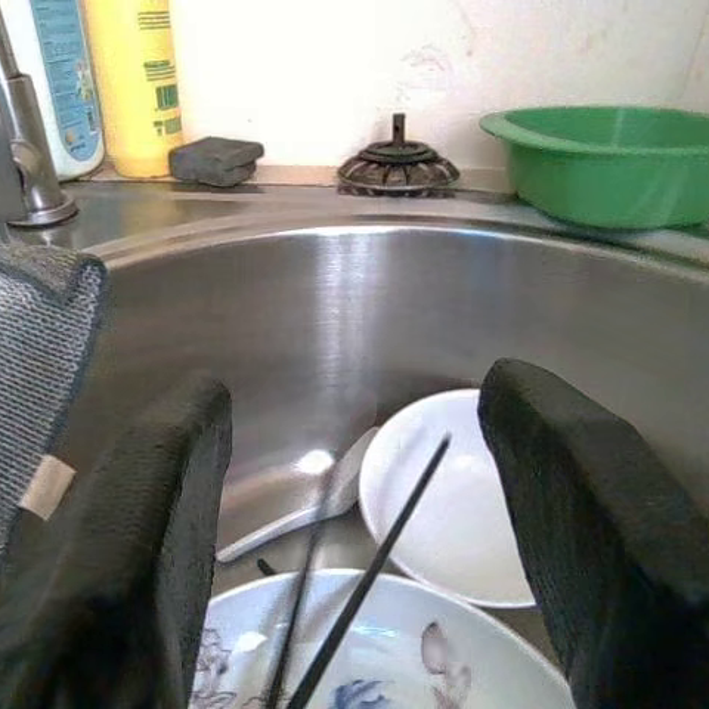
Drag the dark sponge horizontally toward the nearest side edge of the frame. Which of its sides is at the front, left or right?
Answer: Left.
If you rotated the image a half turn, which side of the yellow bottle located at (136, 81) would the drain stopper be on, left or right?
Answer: Left.
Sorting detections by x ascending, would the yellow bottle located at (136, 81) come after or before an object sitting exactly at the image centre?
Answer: Before.
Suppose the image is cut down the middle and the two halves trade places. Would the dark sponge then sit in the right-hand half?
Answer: Yes.
